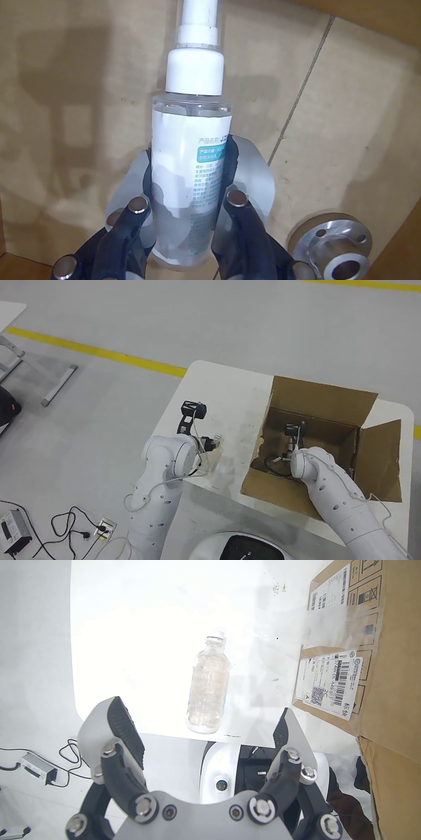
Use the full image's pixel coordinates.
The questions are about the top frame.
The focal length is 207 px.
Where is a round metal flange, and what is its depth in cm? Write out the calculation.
Location: (334, 251)
Edges: (303, 219), (365, 274)
Size in pixels = √((365 − 303)² + (274 − 219)²) = 83 px
Actual size ≈ 5.2 cm
Depth = focal length × actual size ÷ size in pixels = 207 × 5.2 ÷ 83 = 13.0 cm
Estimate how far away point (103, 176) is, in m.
0.137
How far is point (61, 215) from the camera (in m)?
0.151
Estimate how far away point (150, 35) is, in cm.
10.6
